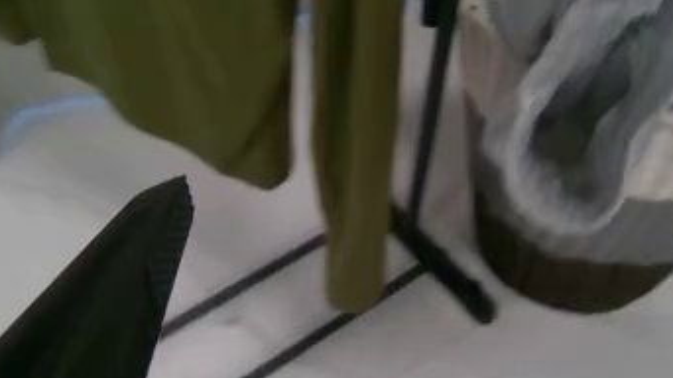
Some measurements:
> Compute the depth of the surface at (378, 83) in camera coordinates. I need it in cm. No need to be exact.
36 cm
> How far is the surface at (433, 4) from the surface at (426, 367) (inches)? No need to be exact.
21 in
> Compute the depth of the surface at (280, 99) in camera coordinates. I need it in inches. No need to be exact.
20 in
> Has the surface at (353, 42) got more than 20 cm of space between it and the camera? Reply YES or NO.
YES
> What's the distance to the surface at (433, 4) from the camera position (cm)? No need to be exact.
74 cm
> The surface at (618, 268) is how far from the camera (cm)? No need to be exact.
88 cm
